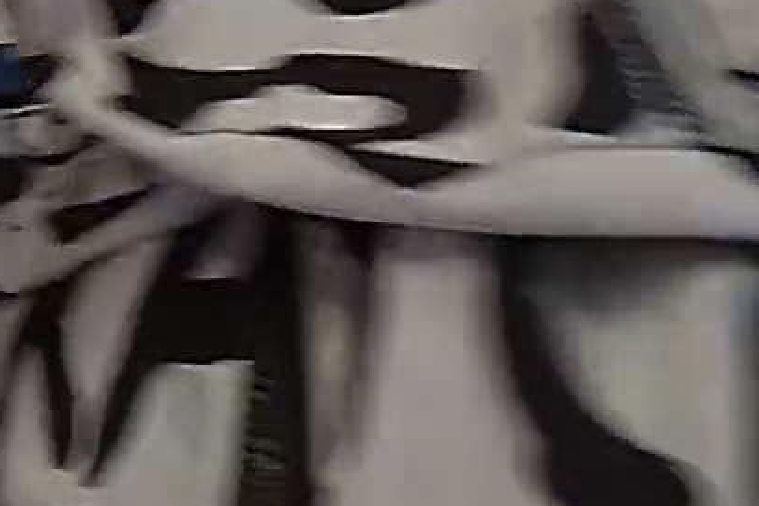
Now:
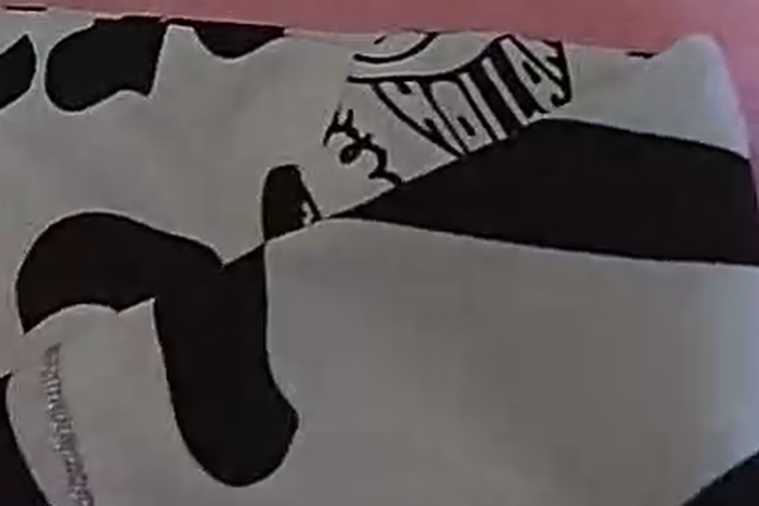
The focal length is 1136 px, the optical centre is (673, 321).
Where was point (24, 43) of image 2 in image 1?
out of view
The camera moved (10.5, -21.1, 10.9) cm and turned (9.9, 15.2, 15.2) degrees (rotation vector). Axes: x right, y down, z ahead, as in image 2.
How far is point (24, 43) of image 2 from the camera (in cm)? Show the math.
Same point in image 1: out of view, so can't triangulate
Depth ≈ 18.8 cm
